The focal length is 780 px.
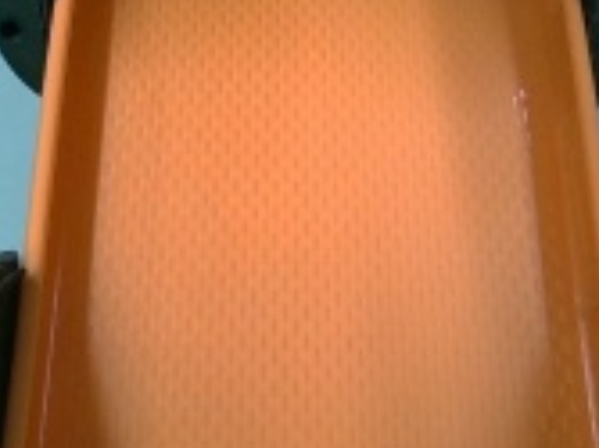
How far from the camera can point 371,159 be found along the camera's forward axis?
0.099 meters

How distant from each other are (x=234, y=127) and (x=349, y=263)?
0.023 metres

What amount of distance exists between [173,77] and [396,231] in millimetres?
34

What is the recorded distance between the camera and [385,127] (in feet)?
0.329

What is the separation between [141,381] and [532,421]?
44 millimetres

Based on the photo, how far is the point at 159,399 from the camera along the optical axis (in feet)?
0.287

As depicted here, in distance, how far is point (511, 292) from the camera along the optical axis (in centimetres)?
9.4

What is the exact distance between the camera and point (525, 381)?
91 mm

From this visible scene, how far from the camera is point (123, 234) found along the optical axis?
9.2 cm

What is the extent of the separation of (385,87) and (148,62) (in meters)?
0.031

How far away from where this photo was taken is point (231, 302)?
91mm

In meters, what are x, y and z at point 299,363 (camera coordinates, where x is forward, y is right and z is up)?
(0.090, 0.000, -0.016)

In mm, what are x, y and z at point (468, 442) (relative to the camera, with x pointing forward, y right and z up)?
(88, 19, -25)

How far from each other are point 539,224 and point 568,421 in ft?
0.077

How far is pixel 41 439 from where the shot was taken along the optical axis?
0.083 m

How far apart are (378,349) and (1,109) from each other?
0.176 meters

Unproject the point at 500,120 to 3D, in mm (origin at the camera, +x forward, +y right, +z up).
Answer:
(102, 25, 13)

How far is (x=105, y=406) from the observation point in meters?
0.086
